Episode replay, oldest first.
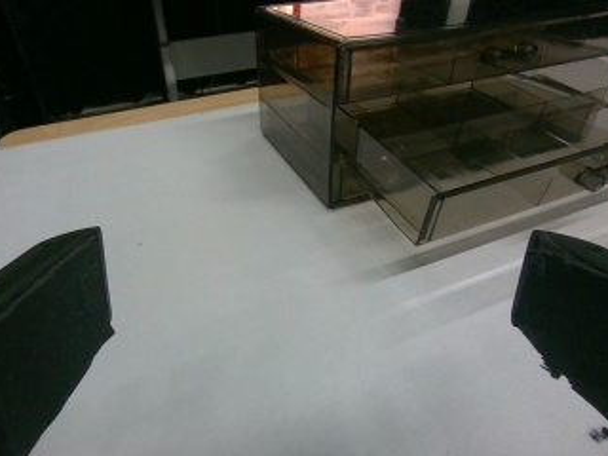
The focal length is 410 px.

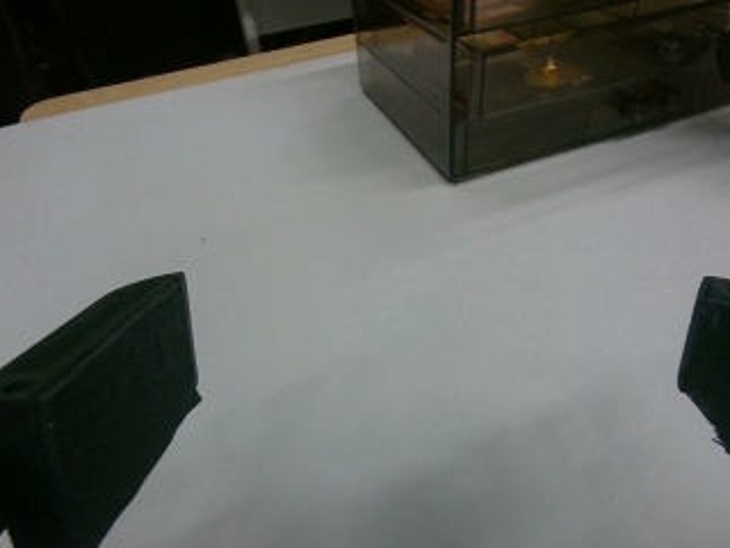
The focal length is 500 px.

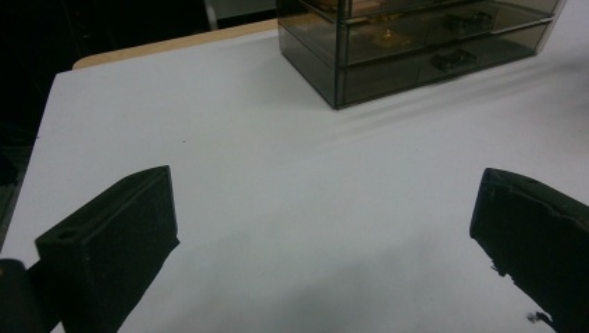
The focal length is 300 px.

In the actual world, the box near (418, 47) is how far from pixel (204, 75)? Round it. 20 cm
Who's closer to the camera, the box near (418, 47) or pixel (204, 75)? the box near (418, 47)
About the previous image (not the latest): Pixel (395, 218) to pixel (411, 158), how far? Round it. 5 cm
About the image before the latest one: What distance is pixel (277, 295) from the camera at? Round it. 20 cm
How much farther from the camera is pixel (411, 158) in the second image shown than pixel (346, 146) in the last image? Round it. 5 cm
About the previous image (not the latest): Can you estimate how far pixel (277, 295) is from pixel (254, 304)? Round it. 1 cm
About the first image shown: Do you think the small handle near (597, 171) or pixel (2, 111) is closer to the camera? the small handle near (597, 171)
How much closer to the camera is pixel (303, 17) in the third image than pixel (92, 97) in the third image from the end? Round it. 126 cm
